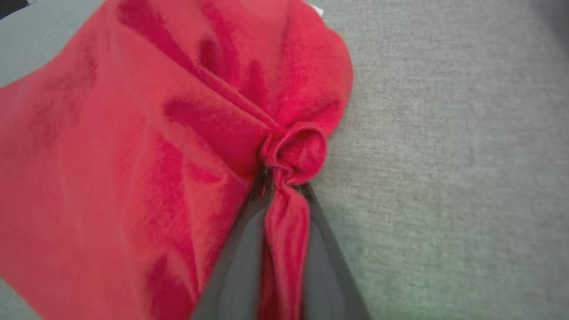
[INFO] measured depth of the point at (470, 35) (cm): 10.5
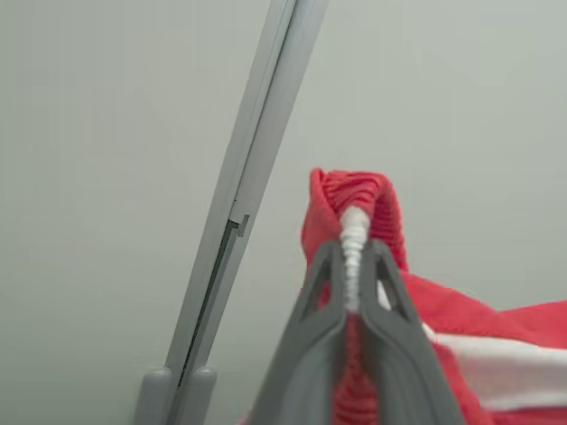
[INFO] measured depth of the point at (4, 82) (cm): 49.7
